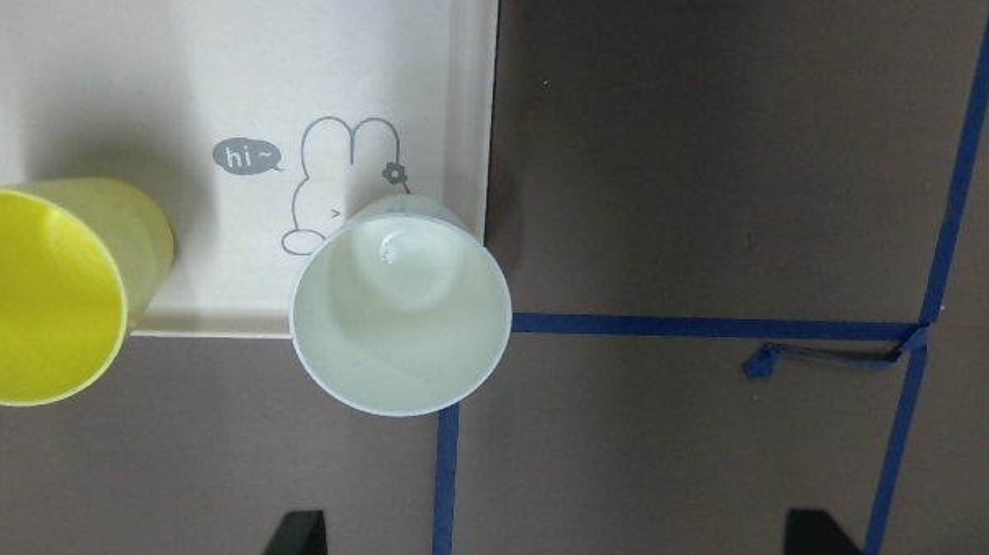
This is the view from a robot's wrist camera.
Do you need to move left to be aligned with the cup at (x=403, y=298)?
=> yes
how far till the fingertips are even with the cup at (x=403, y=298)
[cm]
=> about 19.5 cm
